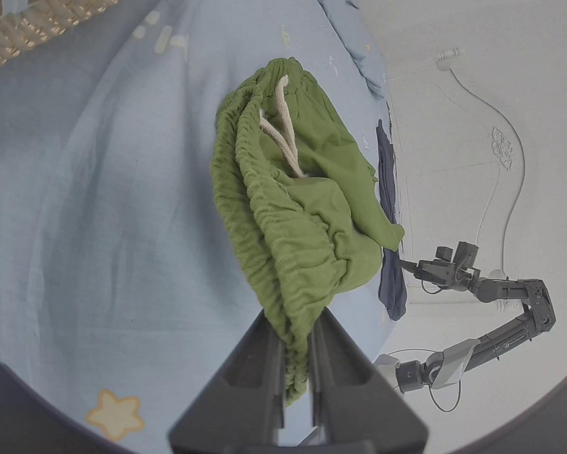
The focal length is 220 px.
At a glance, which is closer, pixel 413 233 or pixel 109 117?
pixel 109 117

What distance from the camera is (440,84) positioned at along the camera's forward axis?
863 millimetres

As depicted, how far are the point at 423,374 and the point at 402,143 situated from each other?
1.026 m

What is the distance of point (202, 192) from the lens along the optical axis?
0.146m

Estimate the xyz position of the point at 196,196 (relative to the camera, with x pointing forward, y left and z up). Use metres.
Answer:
(0.142, 0.059, 0.020)

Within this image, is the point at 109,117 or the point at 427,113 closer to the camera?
the point at 109,117

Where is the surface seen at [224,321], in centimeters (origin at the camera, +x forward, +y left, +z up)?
(15.5, 4.3, -7.1)

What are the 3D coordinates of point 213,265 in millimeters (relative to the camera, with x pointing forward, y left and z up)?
(152, 50, -28)

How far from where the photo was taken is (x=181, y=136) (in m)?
0.131

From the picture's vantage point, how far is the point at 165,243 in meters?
0.124

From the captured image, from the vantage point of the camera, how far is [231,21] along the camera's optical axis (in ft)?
0.525

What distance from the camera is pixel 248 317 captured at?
0.572ft

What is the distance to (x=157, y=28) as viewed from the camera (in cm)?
10.1

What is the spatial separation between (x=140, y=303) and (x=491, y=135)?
4.267ft

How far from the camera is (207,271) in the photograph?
14.8cm

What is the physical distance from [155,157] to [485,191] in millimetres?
1151

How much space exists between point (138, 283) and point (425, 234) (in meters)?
1.062

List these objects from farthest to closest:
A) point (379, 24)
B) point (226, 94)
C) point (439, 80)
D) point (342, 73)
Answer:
point (379, 24)
point (439, 80)
point (342, 73)
point (226, 94)

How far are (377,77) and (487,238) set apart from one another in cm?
83.3

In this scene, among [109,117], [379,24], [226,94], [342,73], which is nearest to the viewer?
[109,117]

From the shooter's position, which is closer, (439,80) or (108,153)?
(108,153)

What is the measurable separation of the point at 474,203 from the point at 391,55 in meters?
1.200

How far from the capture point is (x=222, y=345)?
0.497 feet
